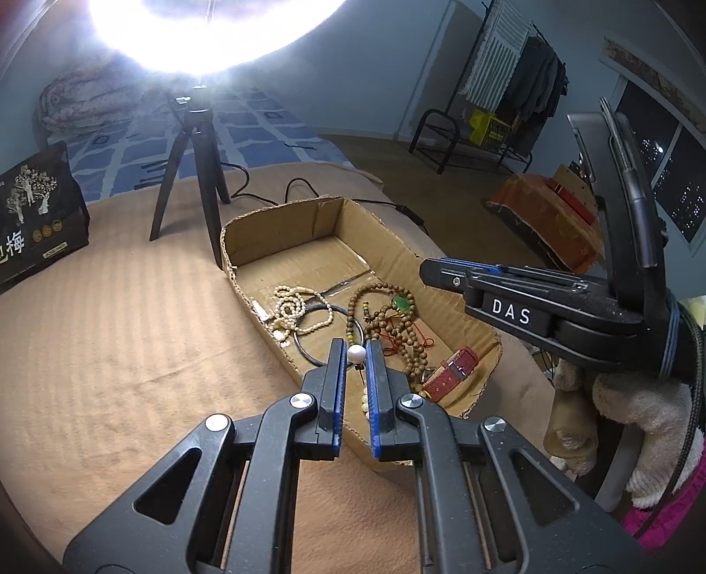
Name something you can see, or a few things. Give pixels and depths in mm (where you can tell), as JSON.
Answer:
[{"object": "red strap", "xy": [455, 373], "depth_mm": 199}, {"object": "white bead", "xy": [356, 352]}, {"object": "green pendant", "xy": [400, 303], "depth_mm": 298}, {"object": "cardboard box", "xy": [283, 223], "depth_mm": 294}]

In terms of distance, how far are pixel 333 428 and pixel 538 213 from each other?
5.183ft

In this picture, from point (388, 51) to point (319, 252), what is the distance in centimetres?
173.7

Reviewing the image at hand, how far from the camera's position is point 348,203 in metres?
0.33

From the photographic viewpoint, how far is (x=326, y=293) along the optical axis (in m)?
0.29

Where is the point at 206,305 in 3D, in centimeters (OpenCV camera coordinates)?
(-15.0, 2.7, 24.6)

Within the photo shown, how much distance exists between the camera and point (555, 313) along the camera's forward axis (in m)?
0.08

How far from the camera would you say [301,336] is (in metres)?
0.25

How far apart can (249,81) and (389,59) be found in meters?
0.91

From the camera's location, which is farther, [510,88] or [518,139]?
[518,139]

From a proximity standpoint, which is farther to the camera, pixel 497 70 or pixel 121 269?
pixel 497 70

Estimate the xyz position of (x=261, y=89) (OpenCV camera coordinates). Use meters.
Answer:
(-0.444, -0.904, 1.019)

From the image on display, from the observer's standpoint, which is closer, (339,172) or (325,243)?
(325,243)

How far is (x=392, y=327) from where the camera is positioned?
277 mm

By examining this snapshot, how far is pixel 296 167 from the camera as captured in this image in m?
0.48

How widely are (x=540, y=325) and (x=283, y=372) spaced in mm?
203

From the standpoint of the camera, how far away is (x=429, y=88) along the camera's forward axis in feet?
5.38

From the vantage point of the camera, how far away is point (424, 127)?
1885 mm
